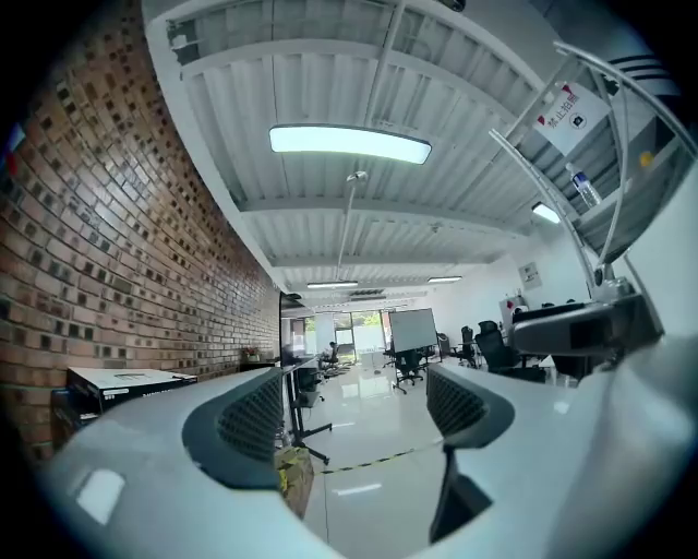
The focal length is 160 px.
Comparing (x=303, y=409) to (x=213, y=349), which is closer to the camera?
(x=213, y=349)

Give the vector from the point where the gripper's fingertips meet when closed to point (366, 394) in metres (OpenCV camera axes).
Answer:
(0.228, 2.142, 2.862)

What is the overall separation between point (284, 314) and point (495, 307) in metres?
4.59

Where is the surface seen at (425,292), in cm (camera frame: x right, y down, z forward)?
(223.6, 20.8, 500.1)

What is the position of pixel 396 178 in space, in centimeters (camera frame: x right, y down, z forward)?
(47.1, -122.6, 167.2)

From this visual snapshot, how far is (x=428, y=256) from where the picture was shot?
3582mm

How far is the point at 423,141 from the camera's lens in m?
0.94

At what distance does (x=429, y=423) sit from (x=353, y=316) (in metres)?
2.61

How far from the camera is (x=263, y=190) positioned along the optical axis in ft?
5.27

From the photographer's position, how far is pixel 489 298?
11.815 feet

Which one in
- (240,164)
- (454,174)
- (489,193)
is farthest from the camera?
(489,193)

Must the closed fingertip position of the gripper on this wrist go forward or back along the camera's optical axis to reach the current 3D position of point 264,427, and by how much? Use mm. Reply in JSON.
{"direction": "back", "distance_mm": 52}

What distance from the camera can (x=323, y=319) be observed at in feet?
12.45

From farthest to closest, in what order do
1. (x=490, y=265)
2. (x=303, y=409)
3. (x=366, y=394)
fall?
(x=490, y=265), (x=366, y=394), (x=303, y=409)

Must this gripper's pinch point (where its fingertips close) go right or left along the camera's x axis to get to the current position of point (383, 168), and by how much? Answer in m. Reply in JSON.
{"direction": "right", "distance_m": 0.293}

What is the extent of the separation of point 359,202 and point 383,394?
3350 mm

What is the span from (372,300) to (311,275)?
1.64m

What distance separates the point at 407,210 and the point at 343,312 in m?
2.68

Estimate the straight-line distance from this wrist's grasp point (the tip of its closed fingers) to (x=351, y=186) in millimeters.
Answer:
1650

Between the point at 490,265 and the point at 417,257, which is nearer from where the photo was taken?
the point at 417,257

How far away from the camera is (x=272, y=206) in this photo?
5.624 feet

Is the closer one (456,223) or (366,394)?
(456,223)

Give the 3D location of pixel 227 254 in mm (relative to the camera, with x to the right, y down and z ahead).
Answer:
(-1272, -305, 1395)

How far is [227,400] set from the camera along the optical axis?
44mm

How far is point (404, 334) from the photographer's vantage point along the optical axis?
336.4 centimetres

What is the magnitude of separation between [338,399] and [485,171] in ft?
14.23

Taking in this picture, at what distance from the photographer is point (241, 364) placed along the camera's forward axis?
1496mm
